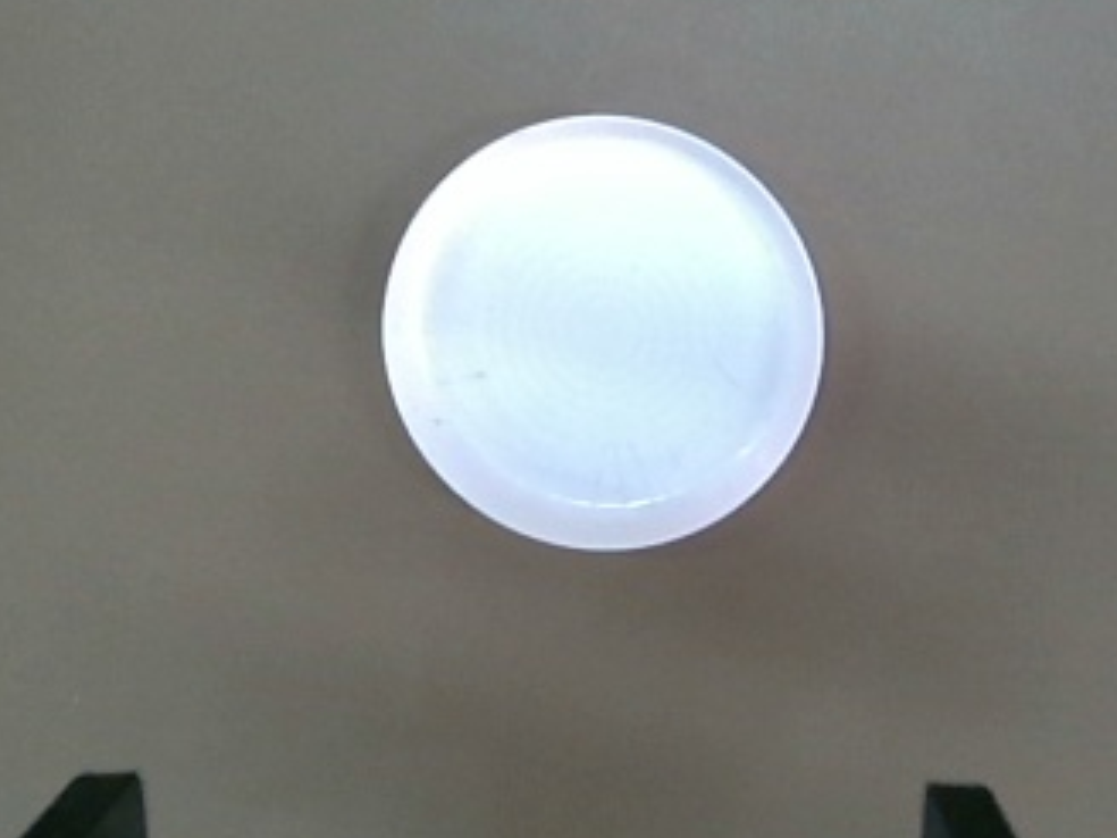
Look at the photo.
### Hey, how wide's the white plate at [601, 298]?
0.19 m

### Camera-to-white plate at [601, 298] range?
0.56 m

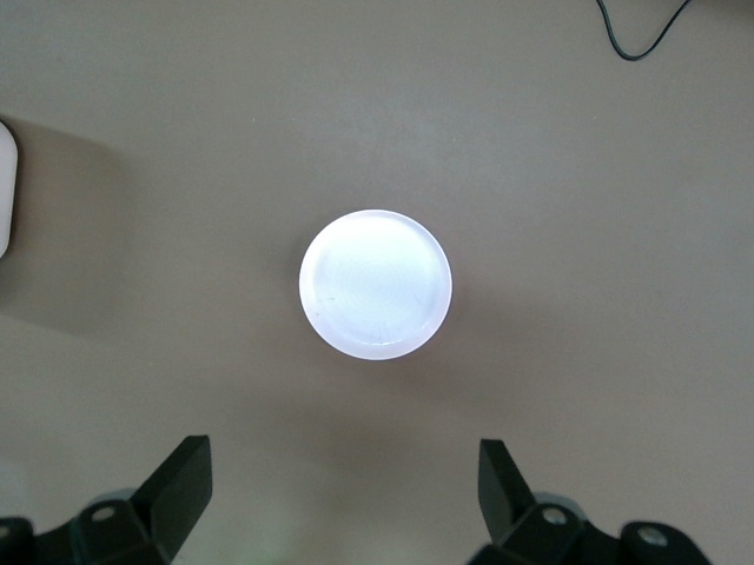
### Camera-to-white plate at [375, 283] range?
0.56 m

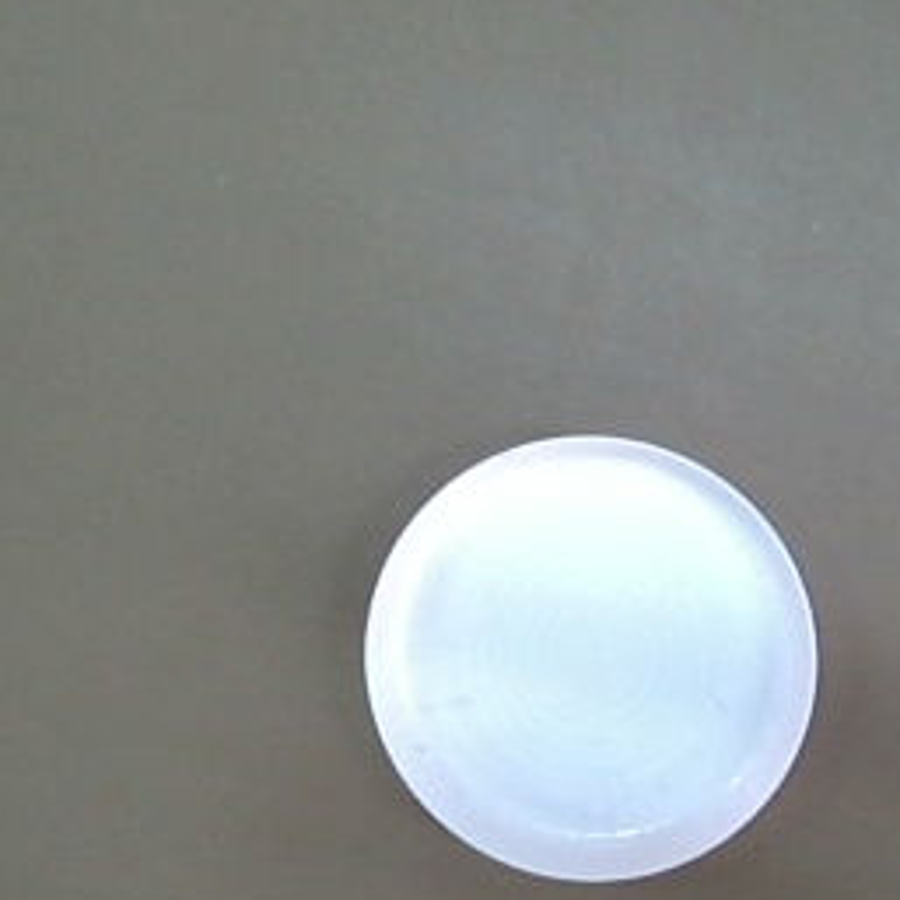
### Camera-to-white plate at [590, 621] range?
0.56 m

